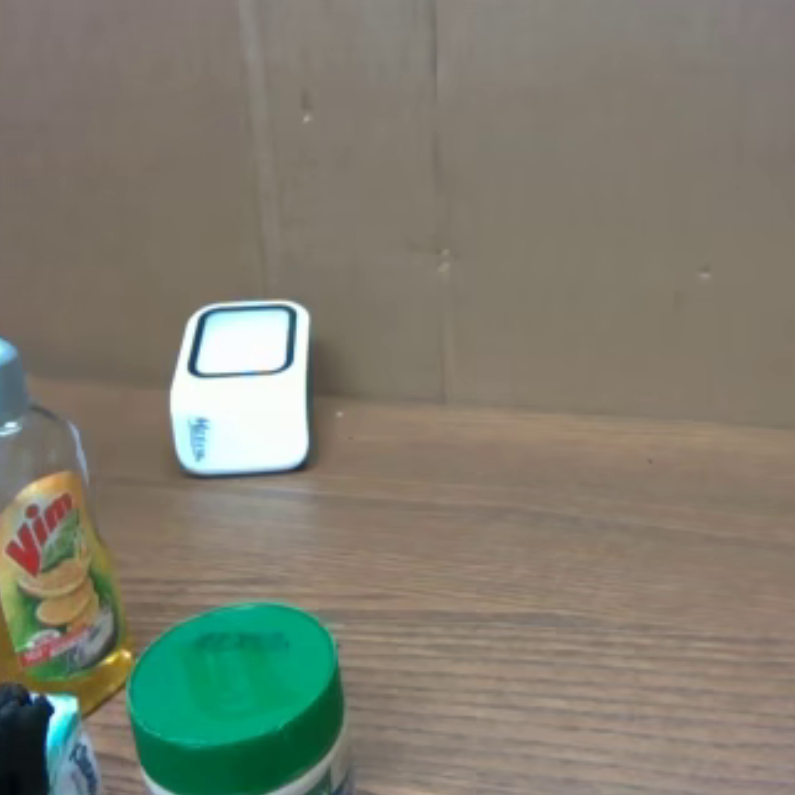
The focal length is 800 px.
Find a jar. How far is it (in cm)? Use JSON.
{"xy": [238, 690], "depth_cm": 24.6}
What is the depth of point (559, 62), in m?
0.534
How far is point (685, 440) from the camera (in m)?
0.586
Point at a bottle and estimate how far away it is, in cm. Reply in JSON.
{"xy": [23, 554], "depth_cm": 30.8}
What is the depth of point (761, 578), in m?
0.432
